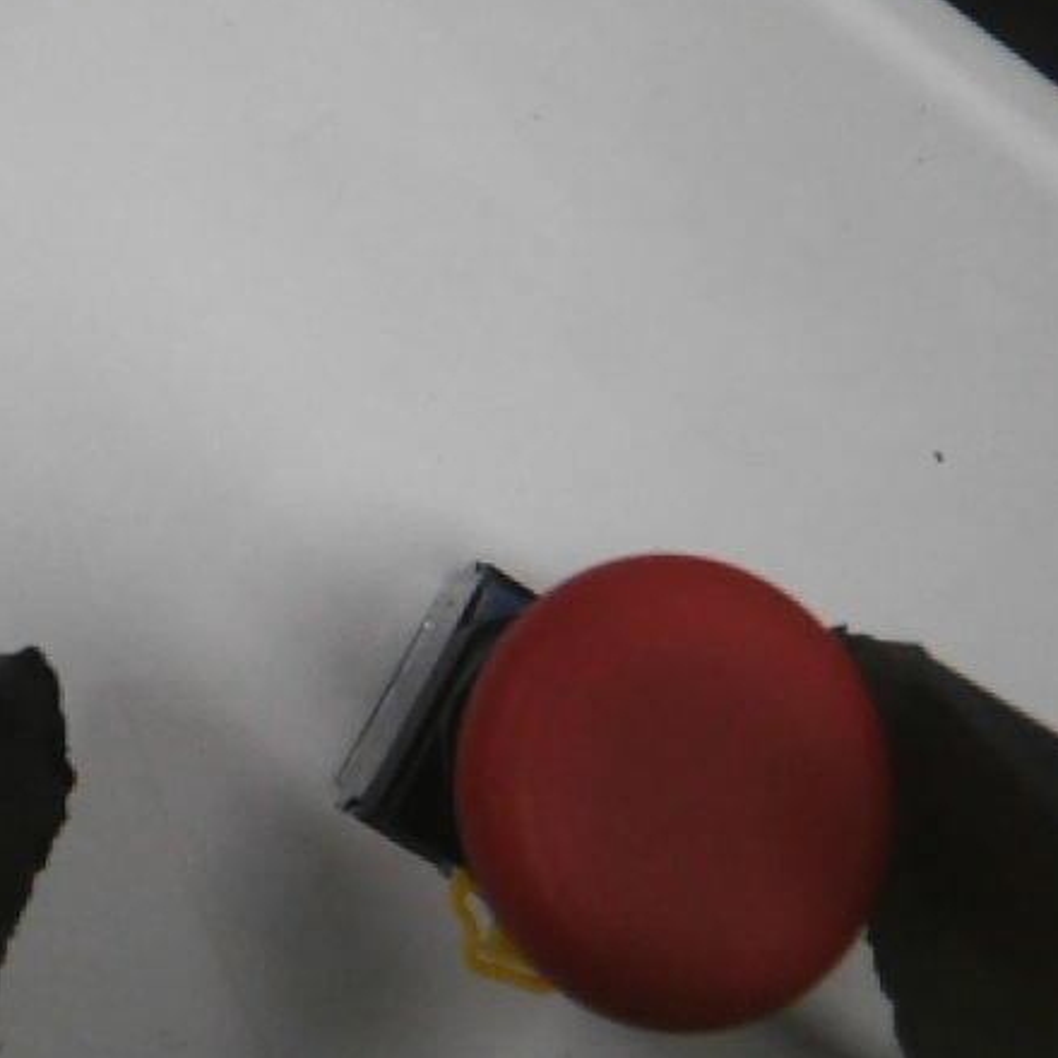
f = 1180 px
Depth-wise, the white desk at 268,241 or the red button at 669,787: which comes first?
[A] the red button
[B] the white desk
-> A
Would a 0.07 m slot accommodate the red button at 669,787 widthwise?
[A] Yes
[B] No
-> A
